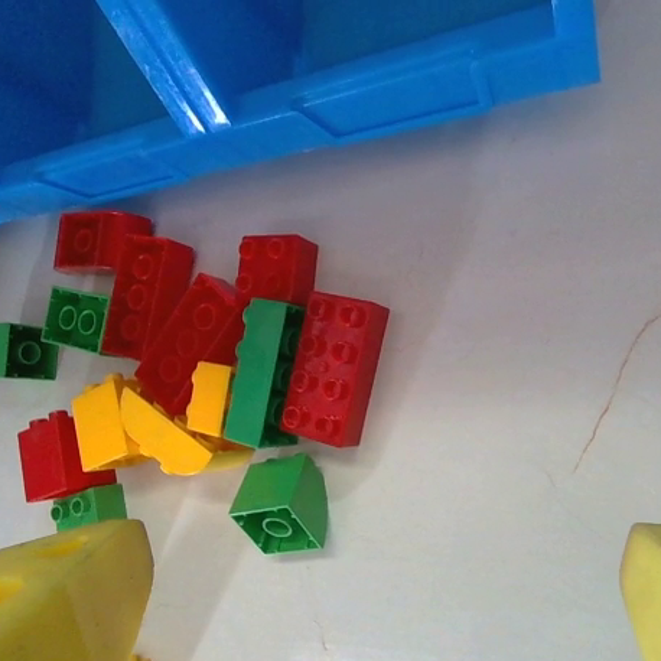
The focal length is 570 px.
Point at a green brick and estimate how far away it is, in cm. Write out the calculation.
Location: (282, 502)
Edges: (229, 509), (327, 499)
Apparent size = sqrt((327 - 229)^2 + (509 - 499)^2) = 99 px
Physical size: about 4.3 cm
Distance = focal length * physical size / apparent size = 570 * 4.3 / 99 = 24.8 cm
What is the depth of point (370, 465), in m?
0.253
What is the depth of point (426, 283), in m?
0.251
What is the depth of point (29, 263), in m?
0.362
